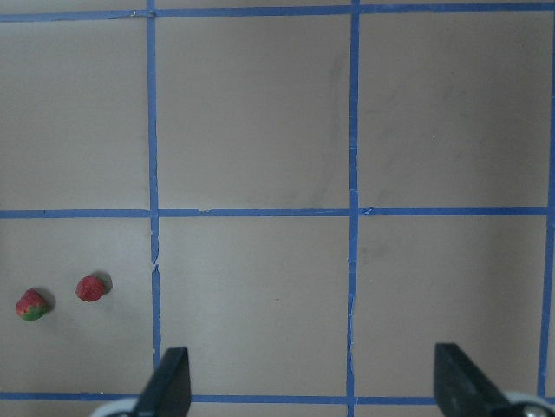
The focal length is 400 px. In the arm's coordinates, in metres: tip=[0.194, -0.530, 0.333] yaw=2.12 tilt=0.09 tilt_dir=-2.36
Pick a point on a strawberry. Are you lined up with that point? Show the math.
Strawberry: at (31, 307)
Where the gripper would land: (297, 253)
Error right in the picture ≈ -0.319 m
Error up in the picture ≈ -0.057 m
Picture right, in the arm's axes = (cos(yaw), sin(yaw)) = (cos(2.12), sin(2.12)) = (-0.522, 0.853)
Picture up, in the arm's axes = (-sin(yaw), cos(yaw)) = (-0.853, -0.522)
Move = error right × picture right + error up × picture up = -0.319 × (-0.522, 0.853) + (-0.057) × (-0.853, -0.522) = (0.215, -0.242) m
Target = tip + move = (0.194, -0.530) + (0.215, -0.242) = (0.409, -0.772) m
Length of the move = √(0.215² + (-0.242)²) = 0.324 m
Lined up (within 0.02 m)? 0.324 ≥ 0.02, so no
